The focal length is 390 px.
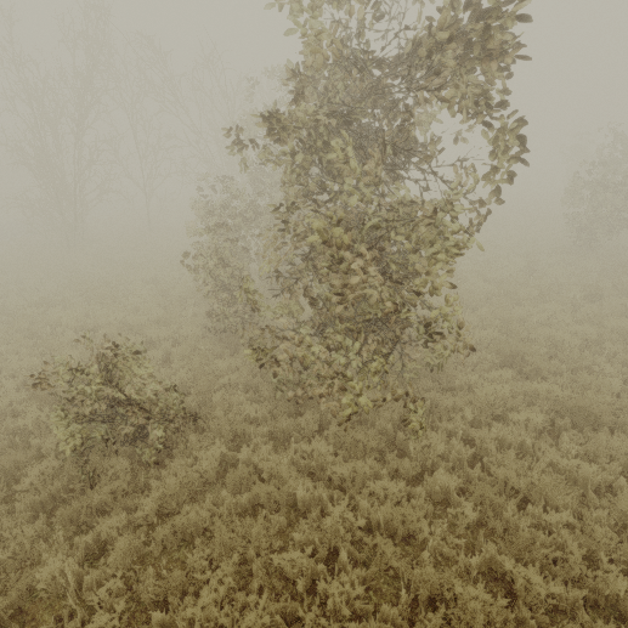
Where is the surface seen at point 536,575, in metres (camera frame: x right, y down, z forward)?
(2.42, 2.86, 4.43)

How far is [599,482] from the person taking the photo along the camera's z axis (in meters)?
6.38

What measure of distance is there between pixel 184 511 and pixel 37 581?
6.14 ft

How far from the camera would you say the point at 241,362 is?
917 centimetres

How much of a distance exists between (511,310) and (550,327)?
114 cm

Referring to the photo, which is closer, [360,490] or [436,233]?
[436,233]

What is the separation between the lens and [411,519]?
5281 millimetres

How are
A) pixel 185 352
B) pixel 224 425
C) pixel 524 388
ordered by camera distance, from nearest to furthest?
pixel 224 425 → pixel 524 388 → pixel 185 352

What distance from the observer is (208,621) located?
4.26 metres

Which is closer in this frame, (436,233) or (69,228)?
(436,233)

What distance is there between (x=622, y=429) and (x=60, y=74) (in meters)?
26.2

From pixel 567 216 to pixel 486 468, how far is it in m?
16.6

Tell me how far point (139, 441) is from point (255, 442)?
2044mm

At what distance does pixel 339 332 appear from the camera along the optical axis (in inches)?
236

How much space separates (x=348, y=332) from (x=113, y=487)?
4154 millimetres

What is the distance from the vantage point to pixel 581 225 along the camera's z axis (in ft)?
59.6

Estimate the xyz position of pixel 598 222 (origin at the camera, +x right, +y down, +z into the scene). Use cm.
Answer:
(1239, -400, 1768)

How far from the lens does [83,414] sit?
18.4 feet

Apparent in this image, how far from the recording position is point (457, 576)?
194 inches

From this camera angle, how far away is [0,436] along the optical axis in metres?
7.03

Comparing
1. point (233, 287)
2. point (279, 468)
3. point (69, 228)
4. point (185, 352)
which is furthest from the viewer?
point (69, 228)

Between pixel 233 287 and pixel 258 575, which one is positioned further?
pixel 233 287

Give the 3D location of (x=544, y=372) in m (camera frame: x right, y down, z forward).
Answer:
(4.86, 1.23, 8.53)
